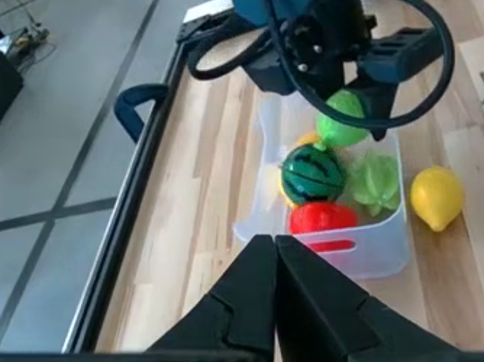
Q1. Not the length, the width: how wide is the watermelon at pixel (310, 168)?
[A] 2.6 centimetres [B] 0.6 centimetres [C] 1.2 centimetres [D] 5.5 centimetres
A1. D

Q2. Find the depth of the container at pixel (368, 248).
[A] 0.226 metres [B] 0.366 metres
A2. B

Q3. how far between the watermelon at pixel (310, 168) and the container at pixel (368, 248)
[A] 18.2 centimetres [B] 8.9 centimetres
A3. B

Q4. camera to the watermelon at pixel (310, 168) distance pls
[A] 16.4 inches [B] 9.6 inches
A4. A

